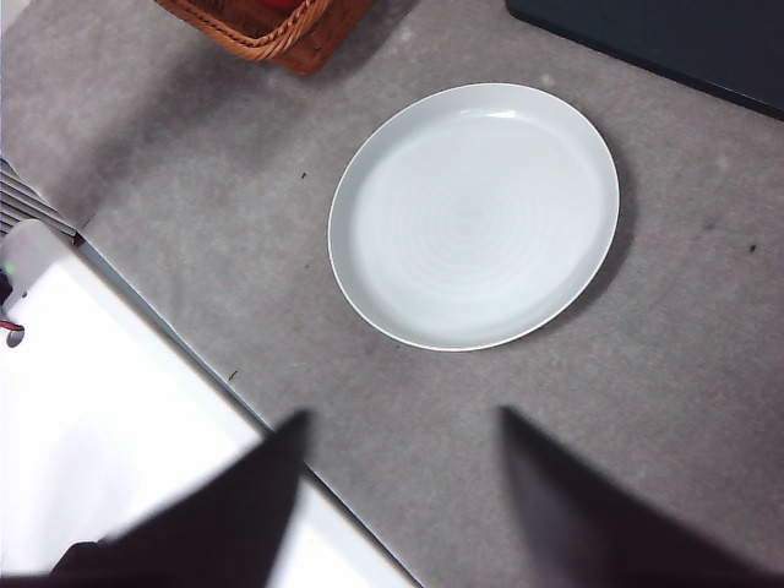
Which way, and how far, should the hand shift sideways to be centered on the woven brown basket at (333, 18)? Reply in plain English. -> The lateral offset of the woven brown basket at (333, 18) from the gripper fingertips is 52 millimeters left.
What distance separates the woven brown basket at (333, 18) from the camera? Reply in plain English. -> The depth of the woven brown basket at (333, 18) is 425 millimeters.
How far past the fingertips, in the pointing direction, is the white plate at (474, 211)? Reply in plain English. -> Along the tool axis, the white plate at (474, 211) sits beyond the tool tip by 251 millimeters.
Find the left/right offset of the white plate at (474, 211) relative to the tips of the gripper. Reply in plain English. -> Measured sideways from the fingers, the position of the white plate at (474, 211) is 47 millimeters right.
